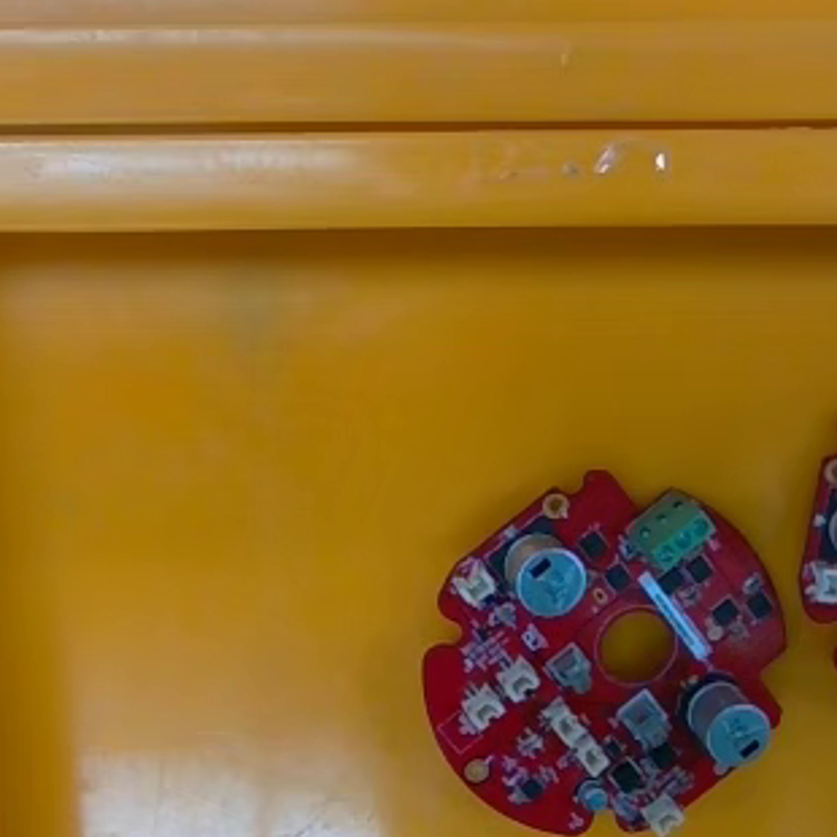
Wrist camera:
I'm wondering whether the circuit board at 530,706 is less wide than 13 centimetres.
1. Yes
2. No
1.
Tell me if the green terminal block at 670,533 is wider than 3 centimetres.
1. No
2. Yes
1.
Give me the depth of the green terminal block at 670,533.
1. 25.2 centimetres
2. 41.0 centimetres
3. 108.6 centimetres
4. 66.7 centimetres
1.
What is the distance between the camera and the circuit board at 530,706?
1. 99.2 centimetres
2. 13.6 centimetres
3. 51.2 centimetres
4. 26.4 centimetres
4.
